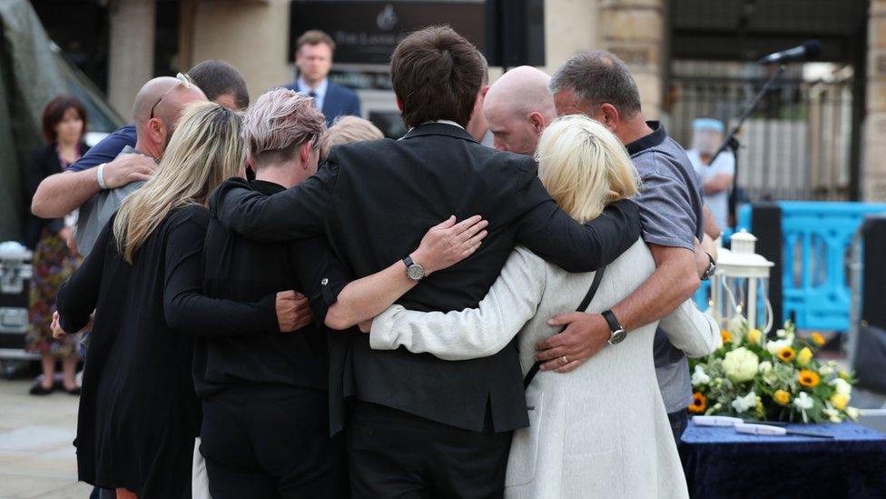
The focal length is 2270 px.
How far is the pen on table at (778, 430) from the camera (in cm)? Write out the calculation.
Edge pixels: (734, 428), (833, 436)
Real span ≈ 36.3 cm
Span in the image = √((833 - 734)² + (436 - 428)²) = 99 px
Distance = focal length · real span / span in the image = 2270 · 36.3 / 99 = 832.3 cm
